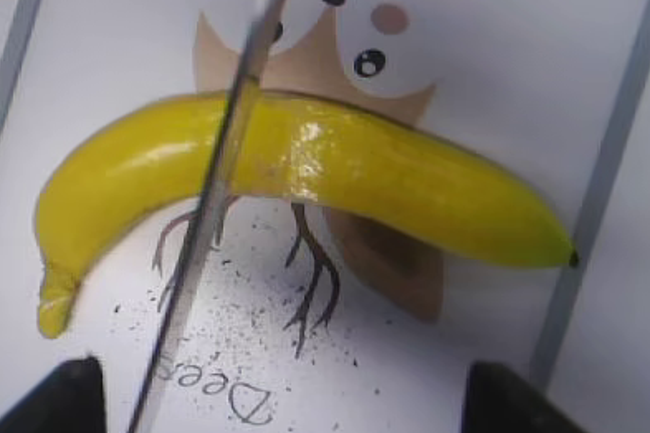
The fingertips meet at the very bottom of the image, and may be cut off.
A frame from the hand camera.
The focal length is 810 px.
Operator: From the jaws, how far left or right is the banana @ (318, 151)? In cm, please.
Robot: Right by 1.3 centimeters
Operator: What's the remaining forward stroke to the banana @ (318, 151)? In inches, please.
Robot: Approx. 5.9 inches
